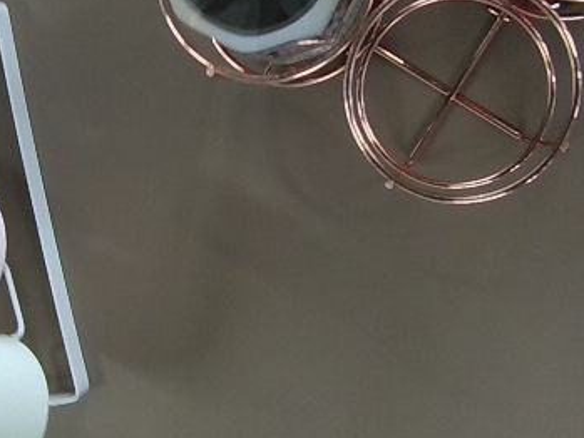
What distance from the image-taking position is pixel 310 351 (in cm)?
41.2

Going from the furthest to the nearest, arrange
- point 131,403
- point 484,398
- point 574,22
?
point 131,403
point 484,398
point 574,22

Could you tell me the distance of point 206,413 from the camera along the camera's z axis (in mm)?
424

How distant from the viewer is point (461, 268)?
396mm

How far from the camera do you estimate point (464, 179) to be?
0.39m

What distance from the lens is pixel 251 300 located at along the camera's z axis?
414 mm

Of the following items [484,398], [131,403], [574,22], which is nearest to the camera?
[574,22]

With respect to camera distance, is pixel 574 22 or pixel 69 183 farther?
pixel 69 183

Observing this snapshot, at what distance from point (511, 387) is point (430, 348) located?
44 millimetres

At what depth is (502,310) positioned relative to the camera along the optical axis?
0.39m

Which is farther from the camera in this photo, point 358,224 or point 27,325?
point 27,325

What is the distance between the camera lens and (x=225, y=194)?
41.1cm

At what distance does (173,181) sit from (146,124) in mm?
33

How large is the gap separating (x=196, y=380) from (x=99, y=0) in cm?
20.9

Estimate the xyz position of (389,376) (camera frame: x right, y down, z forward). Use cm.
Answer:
(5.0, 8.2, 40.6)

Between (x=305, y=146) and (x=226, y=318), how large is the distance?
10.1 cm

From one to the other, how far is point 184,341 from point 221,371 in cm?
2.5

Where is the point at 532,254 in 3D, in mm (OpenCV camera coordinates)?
(121, 18, 389)

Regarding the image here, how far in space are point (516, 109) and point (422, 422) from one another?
16.7cm

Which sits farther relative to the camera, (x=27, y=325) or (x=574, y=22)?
(x=27, y=325)

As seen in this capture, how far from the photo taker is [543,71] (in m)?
0.38

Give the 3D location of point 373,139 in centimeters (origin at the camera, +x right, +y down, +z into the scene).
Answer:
(4.0, -3.9, 37.9)

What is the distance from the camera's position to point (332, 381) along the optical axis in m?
0.41
